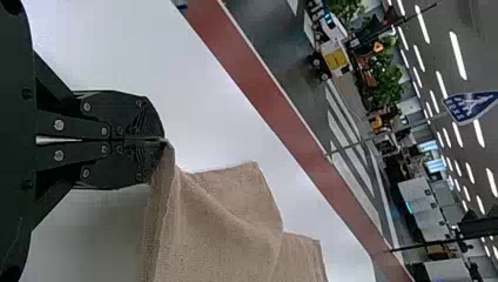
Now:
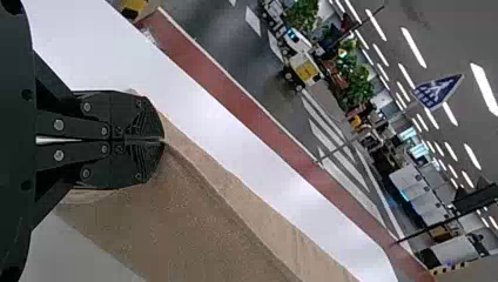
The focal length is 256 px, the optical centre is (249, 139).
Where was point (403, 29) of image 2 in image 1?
[451, 34]
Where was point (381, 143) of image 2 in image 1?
[397, 150]
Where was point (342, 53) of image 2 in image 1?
[378, 48]
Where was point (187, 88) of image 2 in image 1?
[174, 28]
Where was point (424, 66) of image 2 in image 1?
[464, 77]
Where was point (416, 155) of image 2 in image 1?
[431, 169]
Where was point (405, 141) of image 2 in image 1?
[424, 153]
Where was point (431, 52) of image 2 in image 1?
[476, 63]
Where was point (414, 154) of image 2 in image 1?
[429, 168]
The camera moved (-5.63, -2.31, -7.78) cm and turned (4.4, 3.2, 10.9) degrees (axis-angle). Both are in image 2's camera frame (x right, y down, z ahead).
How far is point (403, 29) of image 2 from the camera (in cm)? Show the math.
Match in image 1: (451, 34)
Lens distortion: small
Without the rotation = (451, 34) rotated by (-4.4, -3.2, -10.9) degrees = (403, 28)
Shift in y = 28 - 29 = -1 px, too small to triangulate
Depth ~ 578.5 cm
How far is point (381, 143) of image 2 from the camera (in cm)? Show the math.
Match in image 1: (397, 150)
Lens distortion: small
Without the rotation = (397, 150) rotated by (-4.4, -3.2, -10.9) degrees = (380, 143)
Shift in x = 380 - 381 = -1 px, too small to triangulate
Depth ~ 813.3 cm
